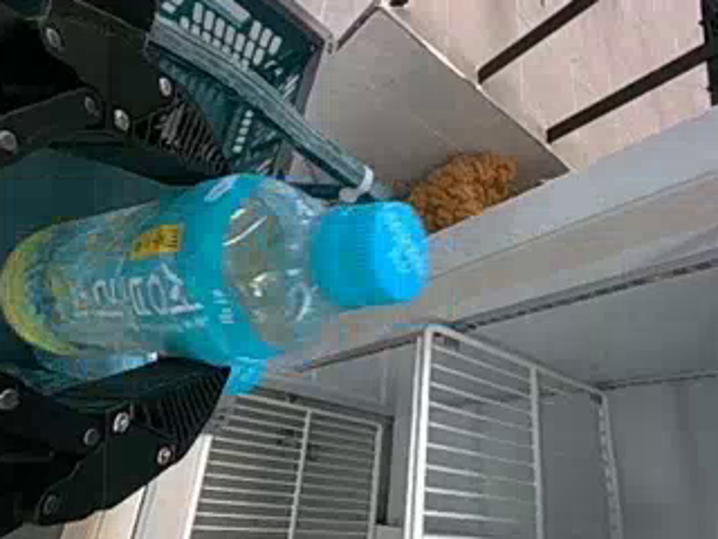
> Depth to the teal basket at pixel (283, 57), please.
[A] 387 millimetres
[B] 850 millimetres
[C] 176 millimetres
A
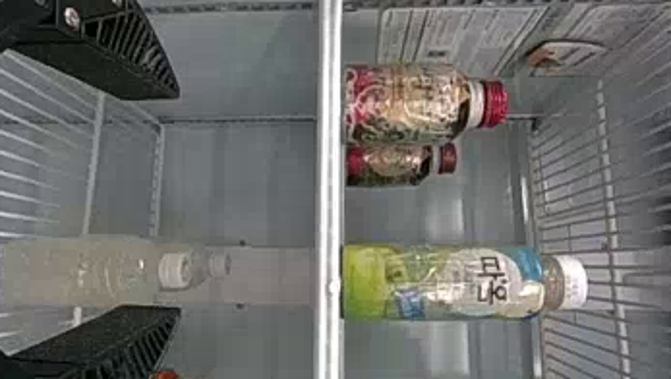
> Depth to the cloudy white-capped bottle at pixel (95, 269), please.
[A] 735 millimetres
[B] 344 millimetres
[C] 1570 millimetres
B
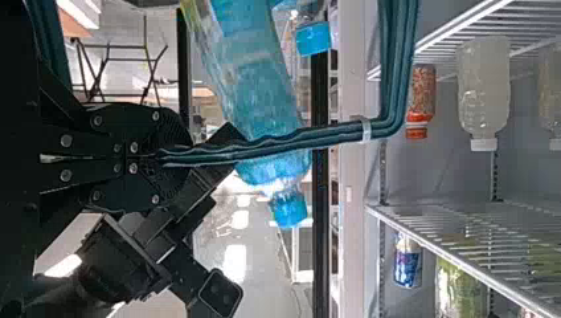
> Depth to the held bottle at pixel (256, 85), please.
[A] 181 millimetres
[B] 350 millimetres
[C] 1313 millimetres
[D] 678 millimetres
A
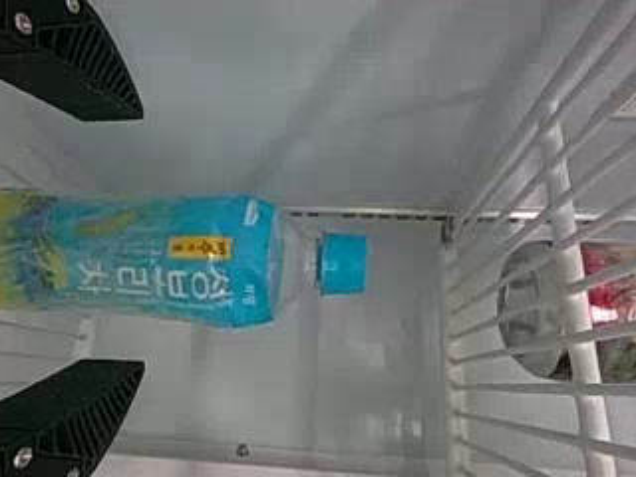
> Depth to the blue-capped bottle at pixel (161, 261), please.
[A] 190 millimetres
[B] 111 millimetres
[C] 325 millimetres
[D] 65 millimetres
A
